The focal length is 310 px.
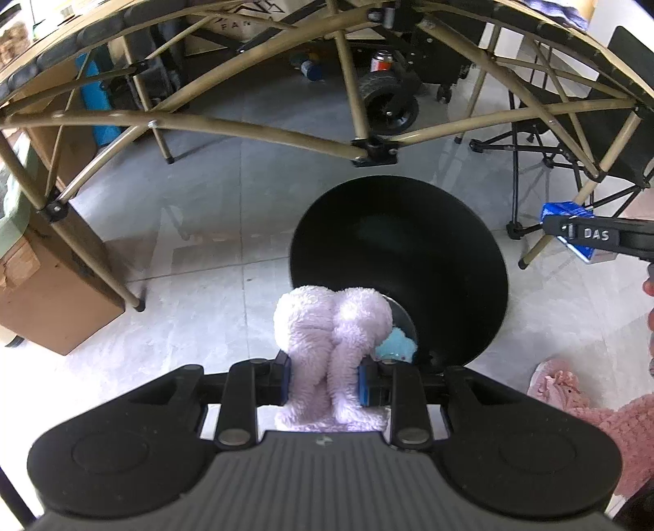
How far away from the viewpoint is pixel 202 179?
69.2 cm

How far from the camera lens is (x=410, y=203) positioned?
353 mm

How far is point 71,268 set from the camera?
36.3 cm

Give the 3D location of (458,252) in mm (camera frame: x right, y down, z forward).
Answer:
(163, -25, 349)

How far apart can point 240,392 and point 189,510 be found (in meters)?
0.043

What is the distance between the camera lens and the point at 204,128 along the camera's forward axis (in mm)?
227

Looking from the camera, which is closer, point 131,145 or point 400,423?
point 400,423

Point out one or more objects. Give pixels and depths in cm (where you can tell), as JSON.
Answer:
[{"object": "cart wheel", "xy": [388, 104], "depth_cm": 68.6}, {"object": "fluffy pale-purple cloth", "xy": [331, 327], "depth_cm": 13.0}, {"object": "cardboard box", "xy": [45, 294]}, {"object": "round black trash bin", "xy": [399, 262], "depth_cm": 44.9}]

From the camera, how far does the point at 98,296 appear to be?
1.460 feet

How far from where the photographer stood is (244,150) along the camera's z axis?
743 millimetres

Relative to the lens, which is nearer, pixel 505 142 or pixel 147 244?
pixel 147 244

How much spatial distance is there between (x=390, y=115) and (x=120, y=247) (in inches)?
29.53

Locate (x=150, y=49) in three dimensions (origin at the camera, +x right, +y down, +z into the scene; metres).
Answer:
(-0.392, -0.501, 0.459)

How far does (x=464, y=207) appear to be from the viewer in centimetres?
31.0

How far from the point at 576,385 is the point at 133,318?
2.849ft

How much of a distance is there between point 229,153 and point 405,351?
0.644 metres

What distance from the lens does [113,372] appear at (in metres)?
0.467

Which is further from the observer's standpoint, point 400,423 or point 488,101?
point 488,101
